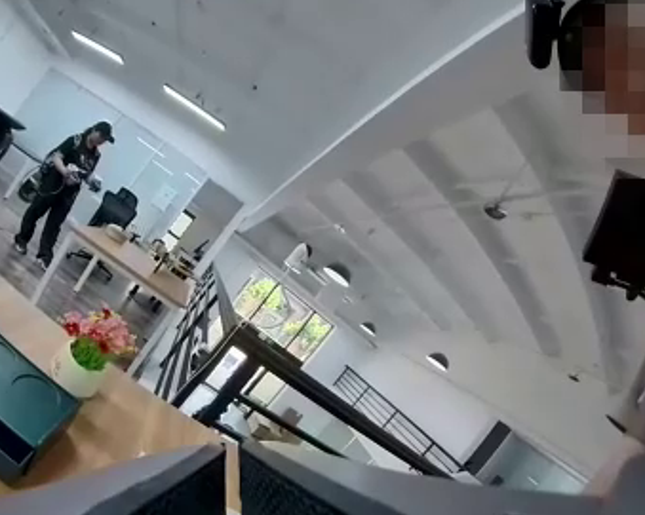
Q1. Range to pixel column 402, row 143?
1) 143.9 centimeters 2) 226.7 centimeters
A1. 1

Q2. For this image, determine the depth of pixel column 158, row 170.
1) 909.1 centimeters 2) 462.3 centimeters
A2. 2

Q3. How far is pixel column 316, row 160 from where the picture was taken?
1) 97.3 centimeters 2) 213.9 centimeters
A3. 2

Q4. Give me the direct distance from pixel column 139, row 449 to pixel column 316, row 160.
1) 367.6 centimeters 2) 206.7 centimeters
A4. 2

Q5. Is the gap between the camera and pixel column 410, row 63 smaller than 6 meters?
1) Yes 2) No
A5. 1

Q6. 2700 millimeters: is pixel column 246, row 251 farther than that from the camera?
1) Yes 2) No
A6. 1

